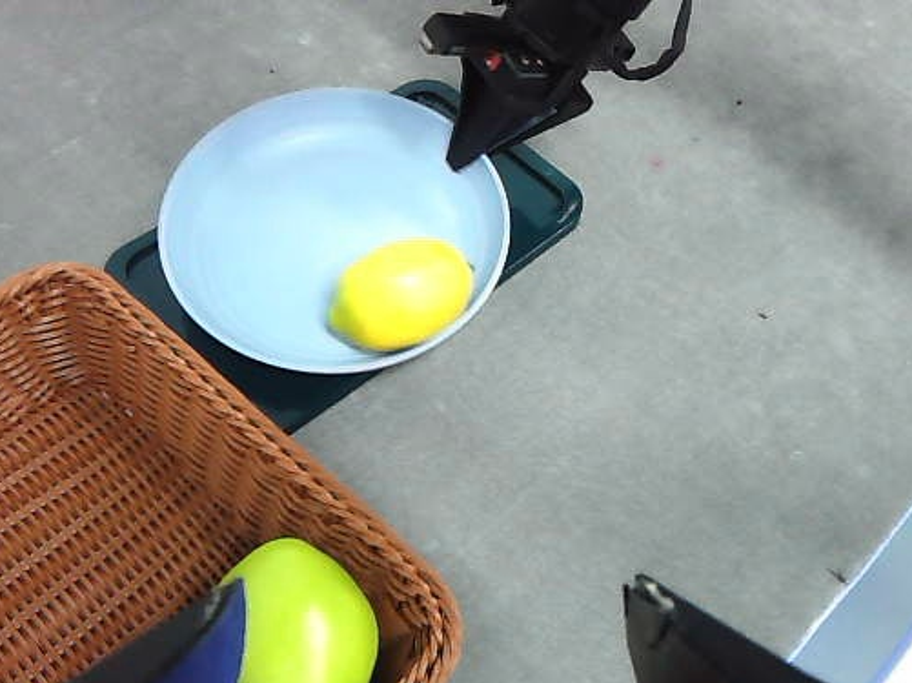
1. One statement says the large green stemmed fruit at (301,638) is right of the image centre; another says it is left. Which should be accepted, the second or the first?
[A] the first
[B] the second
B
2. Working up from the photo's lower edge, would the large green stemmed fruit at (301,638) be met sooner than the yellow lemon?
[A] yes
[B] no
A
